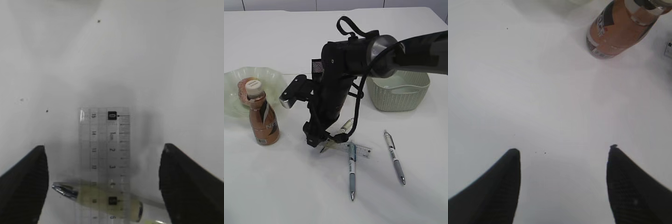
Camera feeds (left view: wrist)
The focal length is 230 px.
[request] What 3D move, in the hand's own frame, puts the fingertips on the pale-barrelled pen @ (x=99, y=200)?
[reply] Roughly 2 mm left, 37 mm down and 2 mm forward.
